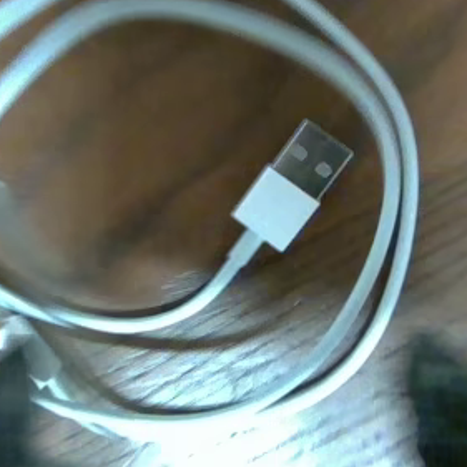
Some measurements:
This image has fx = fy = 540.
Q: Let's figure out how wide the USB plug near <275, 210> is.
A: around 13 millimeters
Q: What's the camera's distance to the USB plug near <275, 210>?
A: around 114 millimeters
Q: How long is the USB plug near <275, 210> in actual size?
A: around 26 millimeters
